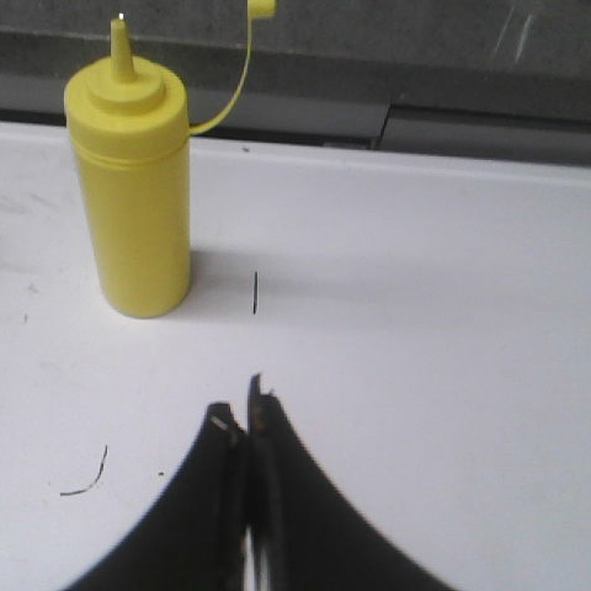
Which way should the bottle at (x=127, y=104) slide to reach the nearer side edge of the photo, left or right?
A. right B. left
B
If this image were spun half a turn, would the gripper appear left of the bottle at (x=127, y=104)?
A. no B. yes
B
